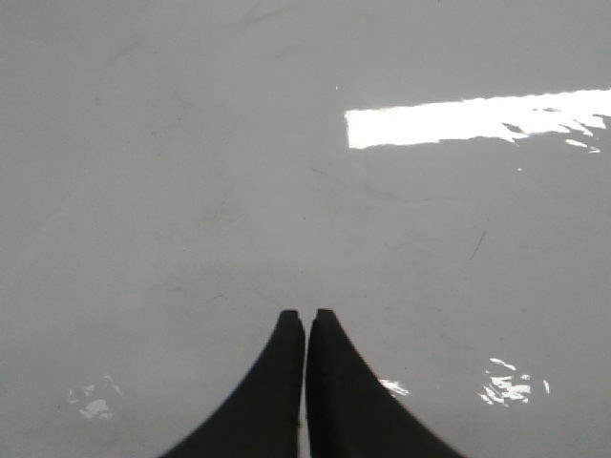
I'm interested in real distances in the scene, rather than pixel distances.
(1) Give an estimate of the distance between the spot at pixel (474, 169) and the spot at pixel (231, 64). No need to be exact.
Solution: The Euclidean distance from the spot at pixel (474, 169) to the spot at pixel (231, 64) measures 14 centimetres.
(2) the depth at the spot at pixel (459, 248)? No need to be exact.
Solution: The camera depth at the spot at pixel (459, 248) is 23 centimetres.
(3) Find the distance between the spot at pixel (41, 296) and the camera. No need to be exact.
Solution: The camera depth at the spot at pixel (41, 296) is 23 centimetres.
(4) What's the depth to the spot at pixel (103, 258)? No need to be exact.
Solution: The estimated depth of the spot at pixel (103, 258) from the camera is 24 centimetres.
(5) Find the distance between the spot at pixel (234, 205) and the camera. No need to be exact.
Solution: The z-distance from the camera to the spot at pixel (234, 205) is 24 centimetres.
(6) Check: the spot at pixel (30, 155) nearer than 20 centimetres to camera?
Solution: No.
(7) Not the pixel distance, the real one: how far is the spot at pixel (30, 155) from the spot at pixel (103, 258)? No need to be exact.
Solution: The spot at pixel (103, 258) lies at a distance from the spot at pixel (30, 155) of about 7 centimetres.
